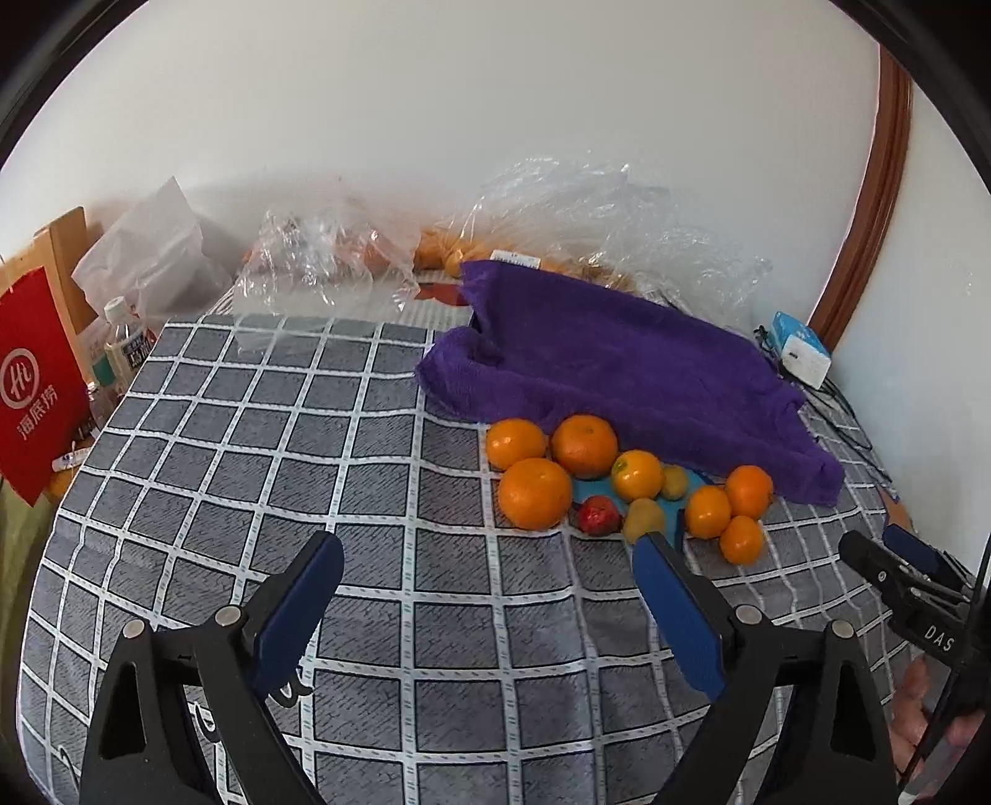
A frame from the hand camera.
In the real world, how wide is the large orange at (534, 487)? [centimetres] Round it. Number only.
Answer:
4
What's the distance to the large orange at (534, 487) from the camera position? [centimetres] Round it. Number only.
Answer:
19
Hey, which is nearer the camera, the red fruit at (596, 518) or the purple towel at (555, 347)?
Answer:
red fruit
